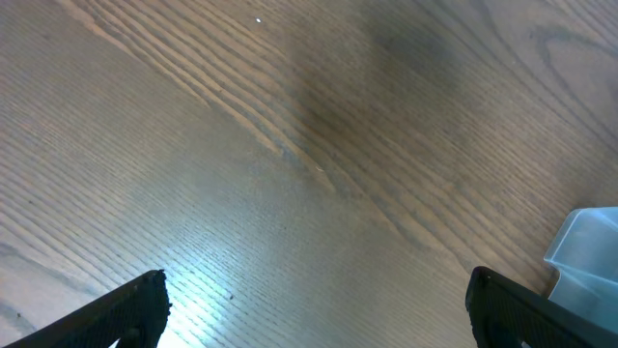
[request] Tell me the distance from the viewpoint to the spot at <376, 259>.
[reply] Around 28.9 centimeters.
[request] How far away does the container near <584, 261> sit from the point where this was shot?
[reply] Around 30.2 centimeters.
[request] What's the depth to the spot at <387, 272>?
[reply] Around 28.9 centimeters.
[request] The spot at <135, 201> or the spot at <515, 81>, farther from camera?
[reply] The spot at <515, 81>.
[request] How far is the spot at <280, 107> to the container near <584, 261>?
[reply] Around 32.9 centimeters.
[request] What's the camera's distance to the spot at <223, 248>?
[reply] Around 27.6 centimeters.
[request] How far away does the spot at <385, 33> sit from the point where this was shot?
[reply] Around 30.2 centimeters.
